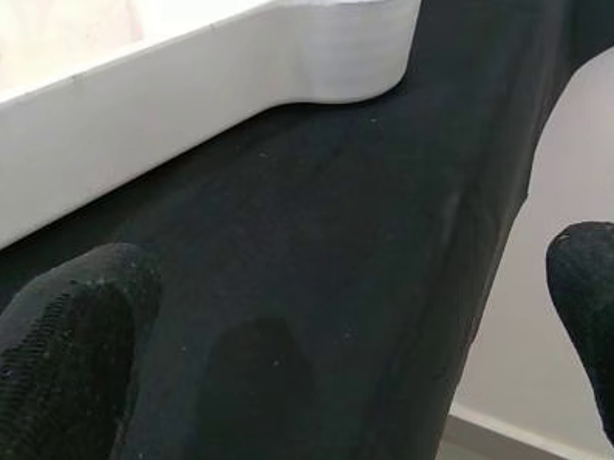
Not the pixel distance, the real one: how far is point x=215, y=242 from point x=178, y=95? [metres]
0.042
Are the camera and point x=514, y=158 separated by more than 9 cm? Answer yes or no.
yes
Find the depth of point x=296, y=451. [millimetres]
130
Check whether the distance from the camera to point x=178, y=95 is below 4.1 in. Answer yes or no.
no
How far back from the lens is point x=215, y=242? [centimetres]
16.7
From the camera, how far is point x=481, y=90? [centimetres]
23.2
